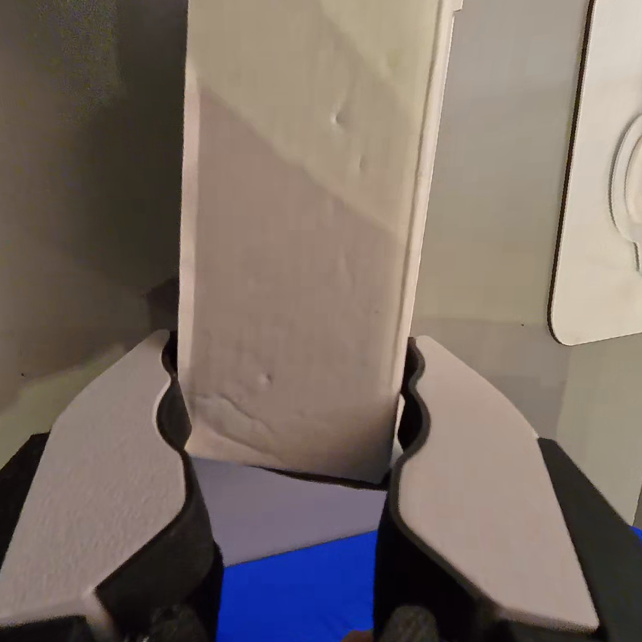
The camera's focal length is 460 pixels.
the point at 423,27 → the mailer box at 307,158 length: 3 cm.
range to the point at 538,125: 29 cm.
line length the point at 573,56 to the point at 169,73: 24 cm.
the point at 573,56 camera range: 30 cm.
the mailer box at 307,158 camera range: 10 cm.
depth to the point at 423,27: 10 cm.
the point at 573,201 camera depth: 31 cm.
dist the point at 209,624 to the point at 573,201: 32 cm.
